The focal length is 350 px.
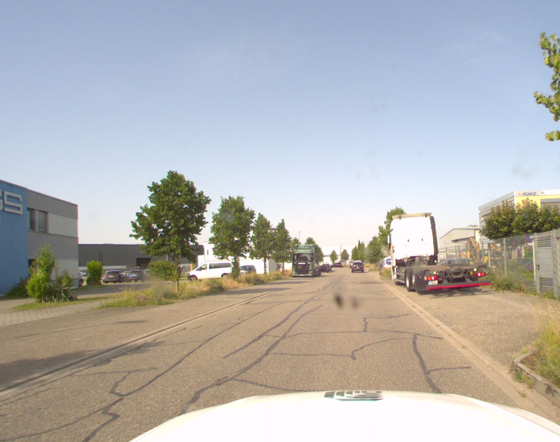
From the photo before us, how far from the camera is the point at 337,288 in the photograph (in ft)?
62.1

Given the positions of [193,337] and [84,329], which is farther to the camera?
[84,329]

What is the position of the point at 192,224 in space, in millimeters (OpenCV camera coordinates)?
(-3681, 248, 16991)

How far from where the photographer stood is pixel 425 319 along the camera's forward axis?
8045 mm

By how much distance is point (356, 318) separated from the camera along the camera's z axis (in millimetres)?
8758

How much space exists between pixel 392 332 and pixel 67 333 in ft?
24.3

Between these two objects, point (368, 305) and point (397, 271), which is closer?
point (368, 305)

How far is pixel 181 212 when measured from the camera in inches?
659

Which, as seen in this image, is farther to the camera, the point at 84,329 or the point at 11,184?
the point at 11,184

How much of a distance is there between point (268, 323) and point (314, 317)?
1.23 m

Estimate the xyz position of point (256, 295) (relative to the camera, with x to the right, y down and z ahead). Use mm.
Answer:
(-1008, 3585, 17229)

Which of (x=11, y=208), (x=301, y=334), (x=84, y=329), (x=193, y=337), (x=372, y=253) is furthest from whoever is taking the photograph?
(x=372, y=253)

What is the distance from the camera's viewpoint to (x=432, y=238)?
18508 millimetres

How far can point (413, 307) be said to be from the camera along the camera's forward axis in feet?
33.0

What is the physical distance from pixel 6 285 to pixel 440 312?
998 inches

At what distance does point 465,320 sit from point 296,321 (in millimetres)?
3958

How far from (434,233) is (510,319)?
40.7 feet

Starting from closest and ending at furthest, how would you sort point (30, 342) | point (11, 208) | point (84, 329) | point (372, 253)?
point (30, 342) < point (84, 329) < point (11, 208) < point (372, 253)

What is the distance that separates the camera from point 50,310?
14.0m

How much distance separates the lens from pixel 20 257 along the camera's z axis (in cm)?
2568

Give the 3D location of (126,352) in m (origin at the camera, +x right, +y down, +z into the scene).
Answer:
(-2.75, 2.43, 7.03)

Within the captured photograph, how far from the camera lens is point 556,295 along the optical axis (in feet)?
29.6

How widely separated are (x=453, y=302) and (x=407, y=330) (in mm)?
4248
